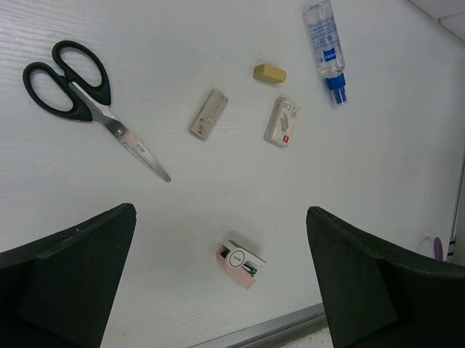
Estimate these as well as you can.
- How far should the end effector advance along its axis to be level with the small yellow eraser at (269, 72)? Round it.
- 21 cm.
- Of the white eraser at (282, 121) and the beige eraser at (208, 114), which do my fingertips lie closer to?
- The beige eraser.
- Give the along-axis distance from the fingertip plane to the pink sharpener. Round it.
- 5 cm.
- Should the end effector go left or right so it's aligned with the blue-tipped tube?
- Right.
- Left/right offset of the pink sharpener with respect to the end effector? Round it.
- Right 2 cm.
